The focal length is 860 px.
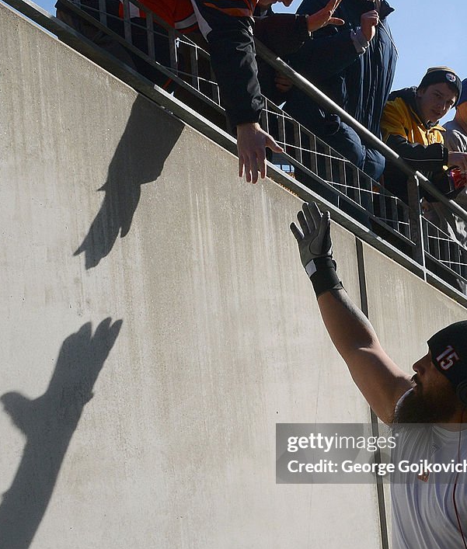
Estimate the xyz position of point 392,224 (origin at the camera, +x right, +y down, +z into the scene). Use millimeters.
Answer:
(985, -309, 5350)

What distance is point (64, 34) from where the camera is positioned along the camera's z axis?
11.0ft

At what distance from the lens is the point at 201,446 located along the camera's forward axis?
135 inches

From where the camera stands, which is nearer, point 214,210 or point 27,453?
point 27,453

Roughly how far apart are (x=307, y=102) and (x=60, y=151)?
188cm

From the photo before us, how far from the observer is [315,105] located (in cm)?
464

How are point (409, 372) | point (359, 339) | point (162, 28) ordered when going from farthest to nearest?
point (409, 372), point (162, 28), point (359, 339)

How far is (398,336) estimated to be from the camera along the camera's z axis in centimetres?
480

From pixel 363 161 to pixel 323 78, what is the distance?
0.52 metres

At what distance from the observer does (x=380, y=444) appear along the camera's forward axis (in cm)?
449

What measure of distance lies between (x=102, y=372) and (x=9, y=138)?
2.85 ft

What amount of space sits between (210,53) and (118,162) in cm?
69

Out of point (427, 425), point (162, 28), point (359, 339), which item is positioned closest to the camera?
point (427, 425)

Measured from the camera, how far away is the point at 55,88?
3.15 meters

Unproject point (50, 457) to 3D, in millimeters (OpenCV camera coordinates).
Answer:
(-606, 606, 2838)

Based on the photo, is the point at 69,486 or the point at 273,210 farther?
the point at 273,210

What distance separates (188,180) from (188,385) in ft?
2.85

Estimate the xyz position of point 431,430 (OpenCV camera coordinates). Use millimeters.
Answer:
(629, 495, 2695)

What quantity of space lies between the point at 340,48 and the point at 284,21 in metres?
0.59

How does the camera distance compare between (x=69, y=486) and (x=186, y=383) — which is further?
(x=186, y=383)

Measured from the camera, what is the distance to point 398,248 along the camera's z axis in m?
5.47

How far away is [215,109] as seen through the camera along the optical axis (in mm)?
4025

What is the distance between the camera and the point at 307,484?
12.8ft
